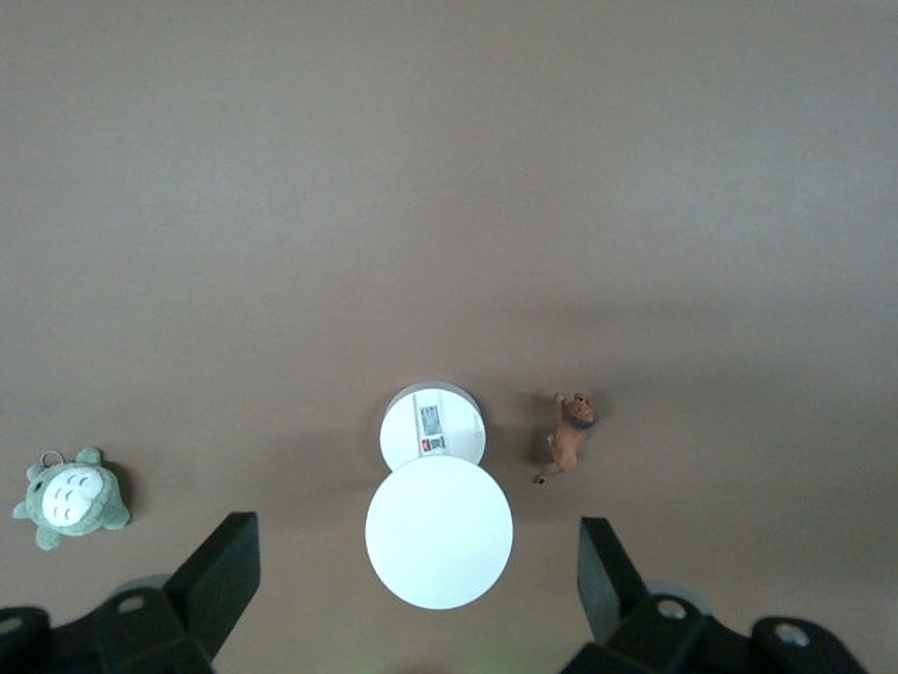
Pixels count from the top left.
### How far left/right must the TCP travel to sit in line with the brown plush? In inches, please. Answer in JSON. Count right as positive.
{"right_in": 5.5}

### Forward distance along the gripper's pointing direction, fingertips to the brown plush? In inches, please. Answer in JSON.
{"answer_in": 15.9}

